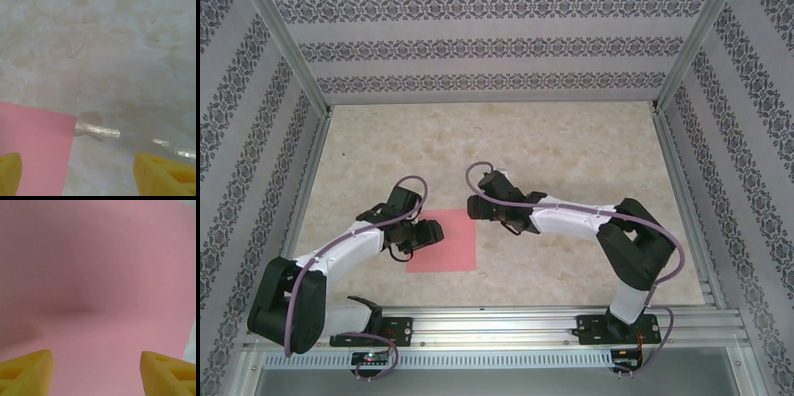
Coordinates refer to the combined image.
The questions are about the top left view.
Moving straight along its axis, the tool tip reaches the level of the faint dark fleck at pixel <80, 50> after 11.6 centimeters.
